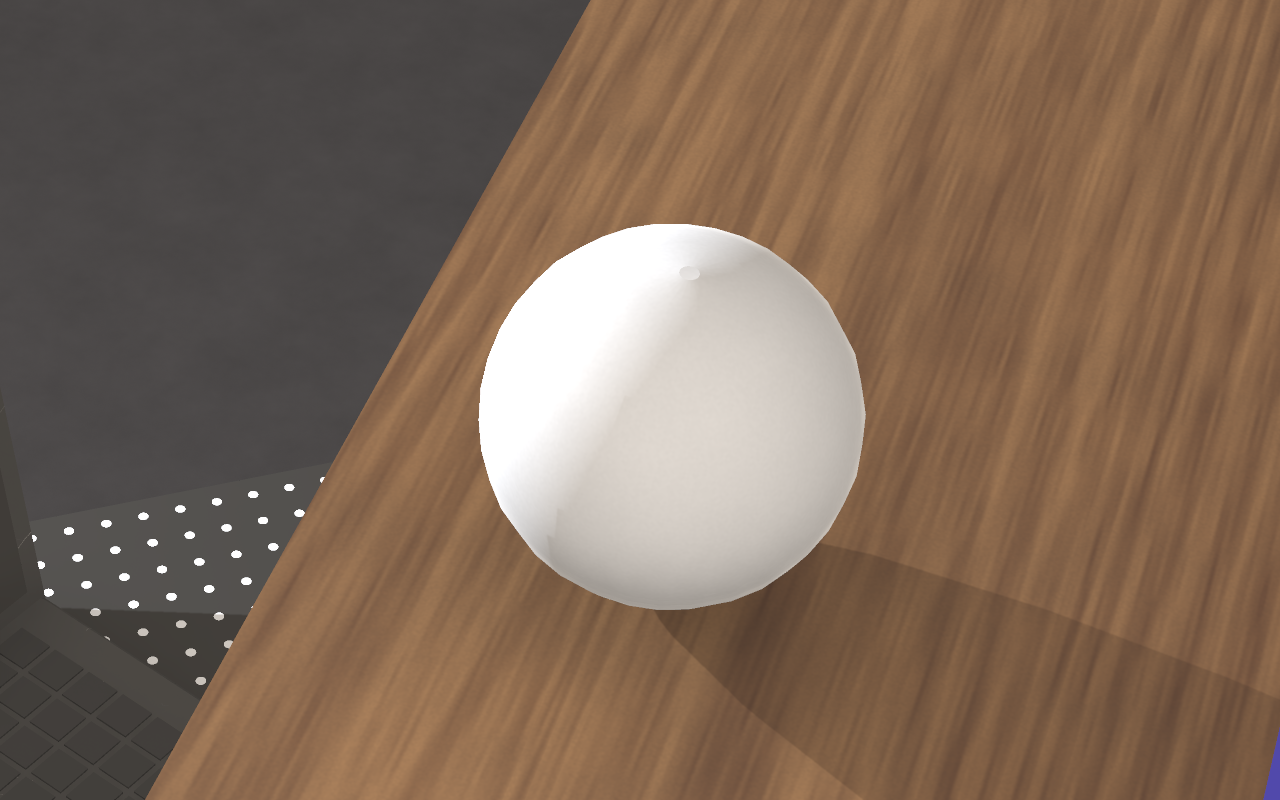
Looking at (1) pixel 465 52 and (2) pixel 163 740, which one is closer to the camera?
(2) pixel 163 740

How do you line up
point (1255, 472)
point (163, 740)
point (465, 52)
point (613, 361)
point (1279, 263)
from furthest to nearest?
point (465, 52) → point (163, 740) → point (1279, 263) → point (1255, 472) → point (613, 361)

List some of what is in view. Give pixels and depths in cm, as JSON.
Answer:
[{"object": "ball", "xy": [671, 417], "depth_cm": 53.1}]

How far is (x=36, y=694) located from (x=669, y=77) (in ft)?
2.393

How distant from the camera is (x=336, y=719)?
1.815 feet

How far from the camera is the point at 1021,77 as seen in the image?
697 mm

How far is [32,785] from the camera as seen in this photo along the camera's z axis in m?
1.309

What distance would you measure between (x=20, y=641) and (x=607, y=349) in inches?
34.36

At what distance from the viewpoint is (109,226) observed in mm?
2839

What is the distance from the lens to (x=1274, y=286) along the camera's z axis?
25.75 inches

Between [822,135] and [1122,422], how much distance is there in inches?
3.83

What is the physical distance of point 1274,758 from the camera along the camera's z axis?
1.307 metres

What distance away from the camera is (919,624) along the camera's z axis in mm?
580

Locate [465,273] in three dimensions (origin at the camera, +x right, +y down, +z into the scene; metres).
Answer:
(-0.034, -0.025, 0.637)

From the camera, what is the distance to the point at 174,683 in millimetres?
1356

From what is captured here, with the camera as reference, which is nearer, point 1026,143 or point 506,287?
point 506,287

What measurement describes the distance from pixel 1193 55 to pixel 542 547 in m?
0.229

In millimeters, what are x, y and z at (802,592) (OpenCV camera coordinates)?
(29, 34, 583)
